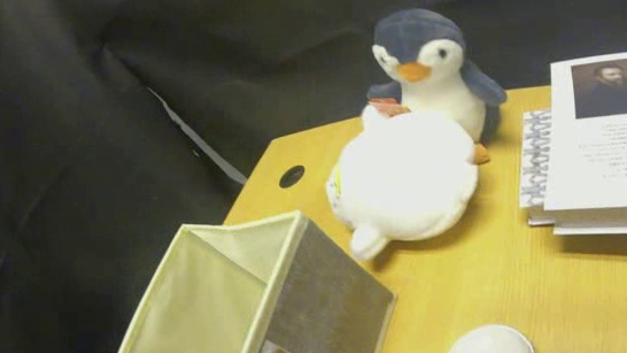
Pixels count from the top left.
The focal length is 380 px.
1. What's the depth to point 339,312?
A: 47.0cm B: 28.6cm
B
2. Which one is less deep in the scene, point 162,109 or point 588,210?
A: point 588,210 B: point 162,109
A
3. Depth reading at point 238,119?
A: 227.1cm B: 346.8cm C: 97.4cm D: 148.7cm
C
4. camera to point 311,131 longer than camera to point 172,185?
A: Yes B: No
B
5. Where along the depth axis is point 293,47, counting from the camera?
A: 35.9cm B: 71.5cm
B
